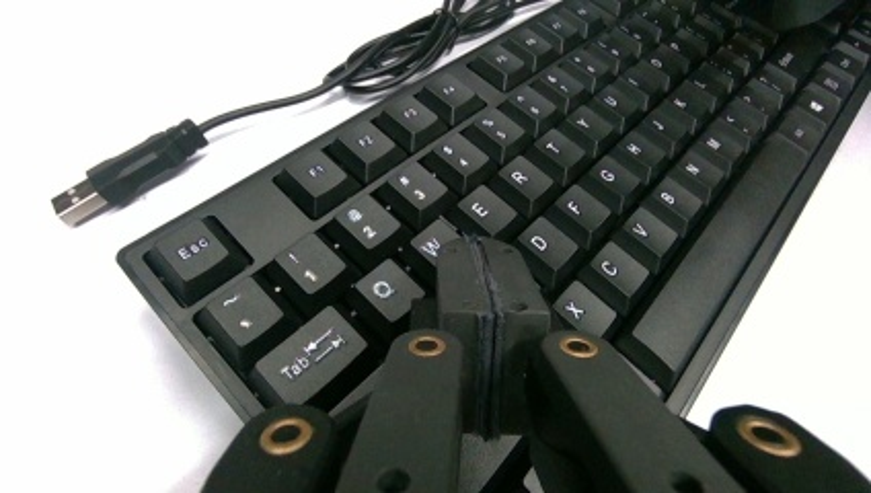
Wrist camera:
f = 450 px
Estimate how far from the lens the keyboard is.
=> roughly 6.1 inches
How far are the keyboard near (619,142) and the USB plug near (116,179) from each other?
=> roughly 6.4 inches
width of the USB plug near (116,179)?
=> roughly 0.5 inches
